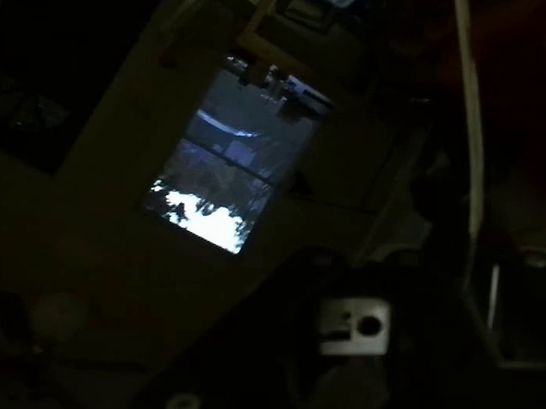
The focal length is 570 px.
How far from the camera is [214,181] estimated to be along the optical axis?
4.121 m

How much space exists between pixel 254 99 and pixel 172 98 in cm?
54.7

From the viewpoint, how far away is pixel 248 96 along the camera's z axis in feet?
13.061

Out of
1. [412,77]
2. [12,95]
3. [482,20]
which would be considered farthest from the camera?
[12,95]

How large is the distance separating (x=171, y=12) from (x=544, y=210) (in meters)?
2.670

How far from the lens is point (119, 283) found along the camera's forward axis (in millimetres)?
4258

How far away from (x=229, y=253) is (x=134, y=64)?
147.1 centimetres

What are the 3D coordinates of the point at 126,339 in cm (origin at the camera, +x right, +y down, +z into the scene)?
(-103.6, 97.3, 436.0)

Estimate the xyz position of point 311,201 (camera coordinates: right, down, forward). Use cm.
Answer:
(28.2, -2.6, 413.3)

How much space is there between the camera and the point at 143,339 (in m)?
4.386

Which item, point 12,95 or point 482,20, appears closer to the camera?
point 482,20

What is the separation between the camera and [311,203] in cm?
415.2

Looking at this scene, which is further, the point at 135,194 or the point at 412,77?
the point at 135,194

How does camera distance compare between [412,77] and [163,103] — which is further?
[163,103]

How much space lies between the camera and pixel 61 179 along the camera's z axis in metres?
4.008

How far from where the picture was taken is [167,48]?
12.040 feet

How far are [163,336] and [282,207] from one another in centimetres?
130.8

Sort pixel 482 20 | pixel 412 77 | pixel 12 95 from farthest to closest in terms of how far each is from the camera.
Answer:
pixel 12 95
pixel 412 77
pixel 482 20

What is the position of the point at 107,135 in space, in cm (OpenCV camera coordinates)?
(-108.4, -46.7, 396.0)

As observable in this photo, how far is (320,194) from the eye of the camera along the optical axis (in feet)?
13.568

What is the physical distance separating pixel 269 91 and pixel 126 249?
1.565 m

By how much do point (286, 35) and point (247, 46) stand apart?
0.583 metres

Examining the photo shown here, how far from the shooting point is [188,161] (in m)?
4.064
